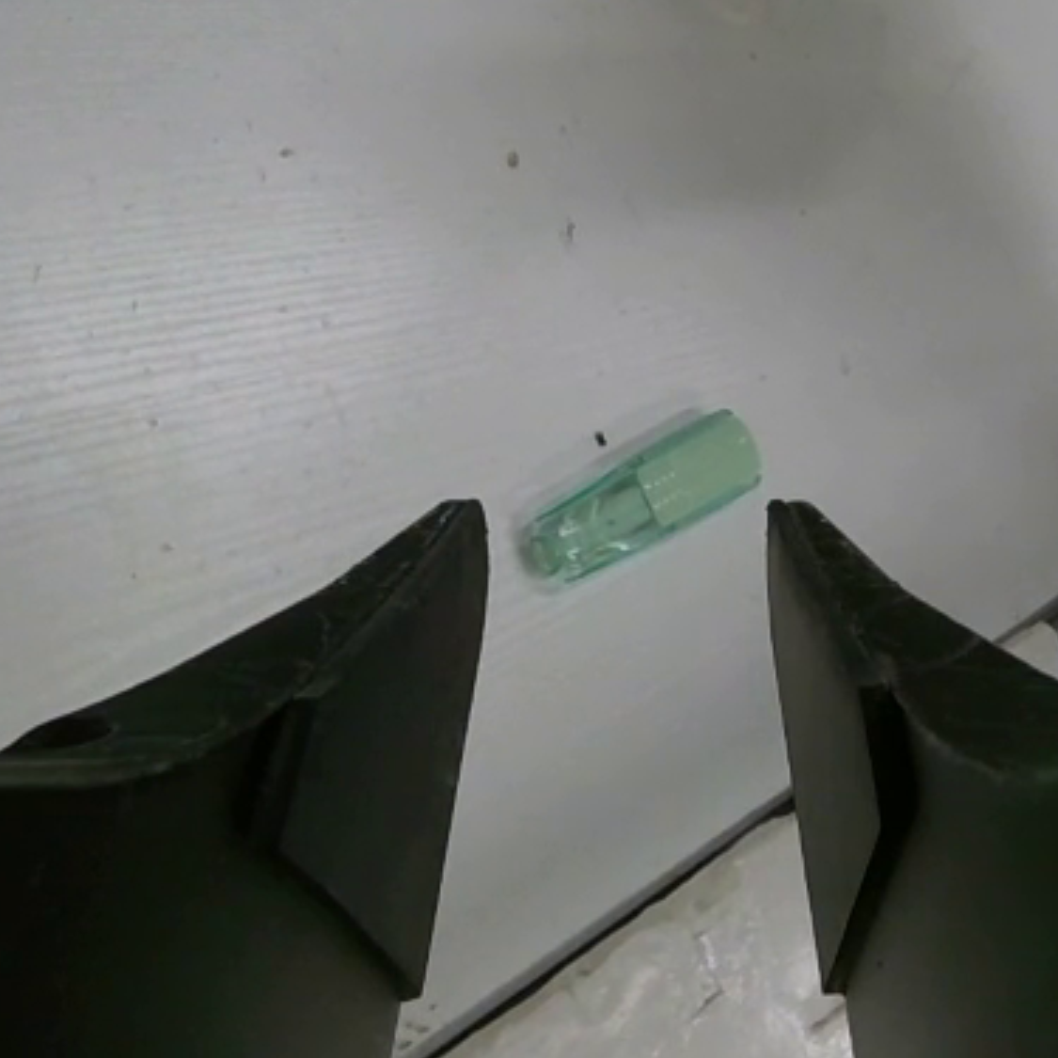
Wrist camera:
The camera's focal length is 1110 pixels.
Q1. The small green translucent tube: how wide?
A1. 1.0 in

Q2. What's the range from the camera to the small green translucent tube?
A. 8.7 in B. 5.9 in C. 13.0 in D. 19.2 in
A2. C. 13.0 in

